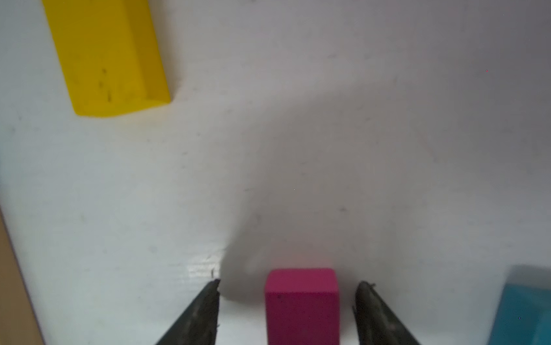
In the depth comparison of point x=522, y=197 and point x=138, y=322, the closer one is point x=522, y=197.
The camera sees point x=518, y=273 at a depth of 0.087 m.
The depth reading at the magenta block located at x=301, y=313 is 0.082 m.
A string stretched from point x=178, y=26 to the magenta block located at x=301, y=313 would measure 0.110 m.
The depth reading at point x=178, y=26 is 0.082 m.
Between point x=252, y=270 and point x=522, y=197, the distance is 0.112 m.
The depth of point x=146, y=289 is 0.103 m.
